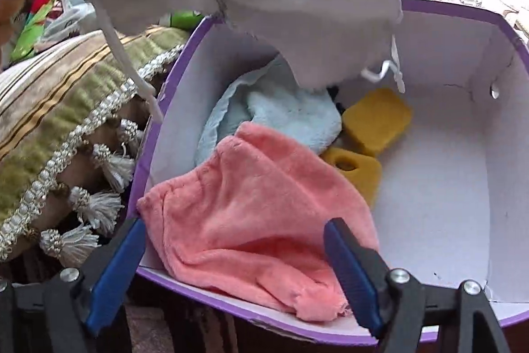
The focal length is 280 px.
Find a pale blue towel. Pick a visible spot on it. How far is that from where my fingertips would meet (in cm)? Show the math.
Where the fingertips would meet: pixel (237, 220), depth ≈ 12.9 cm
Pale blue towel: pixel (276, 107), depth ≈ 26.8 cm
Ahead = object depth − fingertip depth = 26.8 − 12.9 = 13.9 cm
Right of the fingertips ≈ 3.9 cm
Down from the fingertips ≈ -7.3 cm
Distance = √(ahead² + right² + down²) = √(13.9² + 3.9² + (-7.3)²) = 16.2 cm
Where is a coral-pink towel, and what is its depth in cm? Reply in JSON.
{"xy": [253, 214], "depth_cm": 19.5}
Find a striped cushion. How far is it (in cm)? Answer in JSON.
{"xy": [39, 134], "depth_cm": 16.0}
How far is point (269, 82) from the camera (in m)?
0.281
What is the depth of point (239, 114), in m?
0.276
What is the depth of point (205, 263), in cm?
18.4
